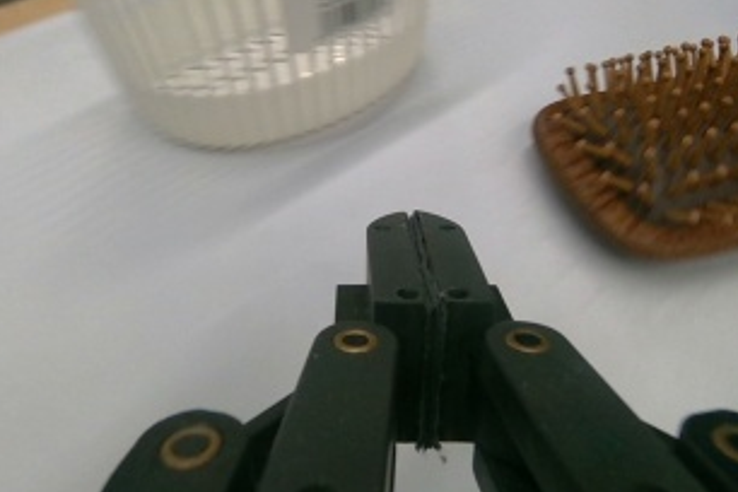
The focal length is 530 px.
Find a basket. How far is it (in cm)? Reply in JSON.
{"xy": [256, 47], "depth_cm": 18.2}
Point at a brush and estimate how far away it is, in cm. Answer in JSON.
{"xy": [715, 143], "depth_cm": 17.1}
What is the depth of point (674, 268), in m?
0.172
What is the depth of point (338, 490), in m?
0.047
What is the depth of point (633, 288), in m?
0.168
